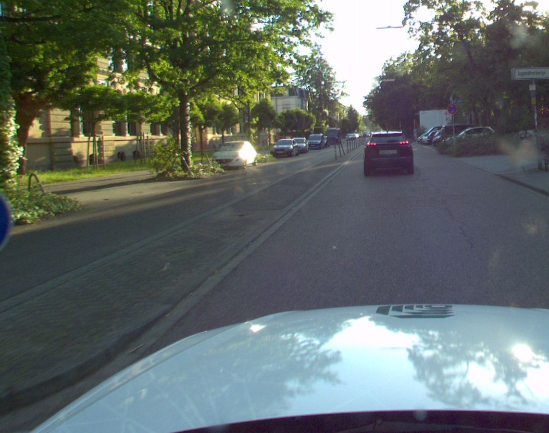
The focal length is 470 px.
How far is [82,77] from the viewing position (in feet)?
72.9

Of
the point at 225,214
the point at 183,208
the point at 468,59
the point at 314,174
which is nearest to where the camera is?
the point at 225,214

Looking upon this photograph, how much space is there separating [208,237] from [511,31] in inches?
893

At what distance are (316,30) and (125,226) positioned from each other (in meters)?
19.2

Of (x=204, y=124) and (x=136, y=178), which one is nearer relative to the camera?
(x=136, y=178)

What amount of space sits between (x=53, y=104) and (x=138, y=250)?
734 inches

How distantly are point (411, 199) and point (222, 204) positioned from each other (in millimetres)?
4482

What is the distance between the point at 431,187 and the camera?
1165 cm

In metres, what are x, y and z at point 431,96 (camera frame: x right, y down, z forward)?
(22.87, -17.15, 64.66)

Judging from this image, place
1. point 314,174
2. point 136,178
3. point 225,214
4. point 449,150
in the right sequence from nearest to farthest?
point 225,214, point 314,174, point 136,178, point 449,150

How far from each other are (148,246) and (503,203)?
619 cm

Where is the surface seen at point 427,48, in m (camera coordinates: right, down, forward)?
(12.06, -13.24, 34.79)

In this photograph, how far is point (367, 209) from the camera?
9108 mm

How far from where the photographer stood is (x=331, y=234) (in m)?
7.18

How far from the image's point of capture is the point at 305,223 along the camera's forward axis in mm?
8288

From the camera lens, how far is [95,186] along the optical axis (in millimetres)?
20110

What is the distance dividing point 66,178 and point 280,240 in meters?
19.1

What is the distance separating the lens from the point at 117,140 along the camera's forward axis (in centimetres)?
4010

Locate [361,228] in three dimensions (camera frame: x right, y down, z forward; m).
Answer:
(1.41, 0.22, 7.58)

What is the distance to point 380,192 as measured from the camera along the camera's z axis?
11.4m

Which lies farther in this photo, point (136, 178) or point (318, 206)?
point (136, 178)

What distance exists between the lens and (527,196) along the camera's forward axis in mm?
9035

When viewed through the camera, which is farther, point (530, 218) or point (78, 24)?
point (78, 24)
